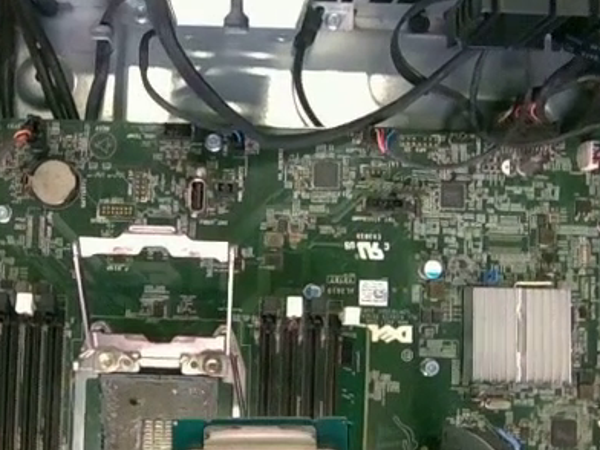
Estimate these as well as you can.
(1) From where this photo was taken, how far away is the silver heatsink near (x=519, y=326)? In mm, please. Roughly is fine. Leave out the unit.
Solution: 263
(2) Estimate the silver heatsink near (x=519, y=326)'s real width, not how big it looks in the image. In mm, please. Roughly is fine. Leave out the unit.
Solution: 45
